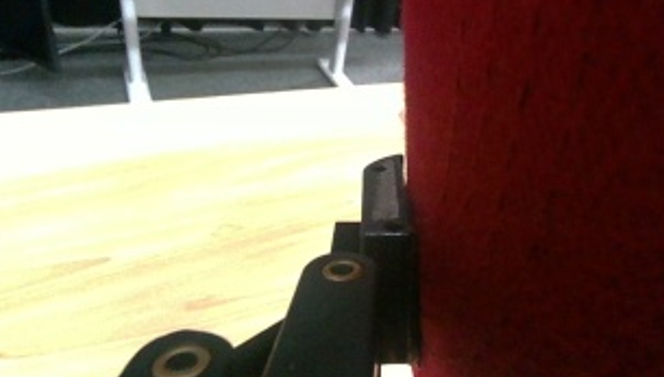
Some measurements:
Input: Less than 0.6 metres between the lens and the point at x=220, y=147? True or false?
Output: true
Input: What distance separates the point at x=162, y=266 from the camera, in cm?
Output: 30.7 centimetres
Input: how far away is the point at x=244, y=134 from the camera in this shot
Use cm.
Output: 44.1 centimetres
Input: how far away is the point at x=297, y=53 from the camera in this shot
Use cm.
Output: 200.8 centimetres
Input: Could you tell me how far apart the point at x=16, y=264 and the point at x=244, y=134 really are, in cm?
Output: 20.4 centimetres
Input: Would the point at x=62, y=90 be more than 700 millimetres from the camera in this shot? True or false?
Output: true
